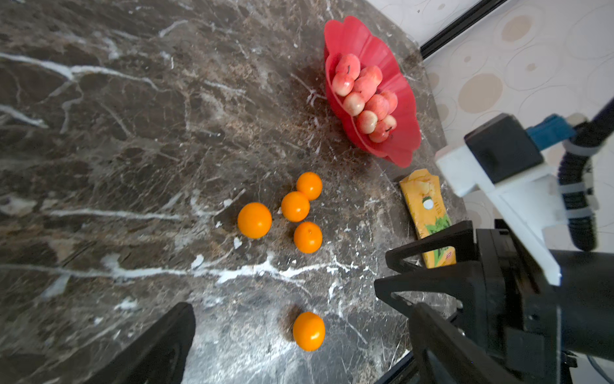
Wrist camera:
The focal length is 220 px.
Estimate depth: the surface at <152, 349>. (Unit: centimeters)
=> I'd estimate 6.9 centimeters.
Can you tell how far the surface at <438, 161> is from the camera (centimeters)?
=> That's 14.5 centimeters.
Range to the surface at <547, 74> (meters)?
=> 0.567 meters from the camera.
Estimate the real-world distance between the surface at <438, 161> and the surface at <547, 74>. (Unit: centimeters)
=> Somewhere around 71.5 centimeters.
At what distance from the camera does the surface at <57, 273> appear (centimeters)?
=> It's roughly 14.3 centimeters from the lens.
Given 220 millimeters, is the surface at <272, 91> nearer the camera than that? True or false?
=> False
